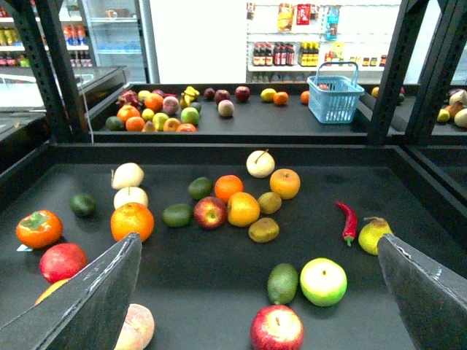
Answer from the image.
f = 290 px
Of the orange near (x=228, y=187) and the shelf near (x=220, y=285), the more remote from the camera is the orange.
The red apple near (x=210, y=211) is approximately 7.9 cm in width.
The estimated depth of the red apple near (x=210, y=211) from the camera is 68.9 cm.
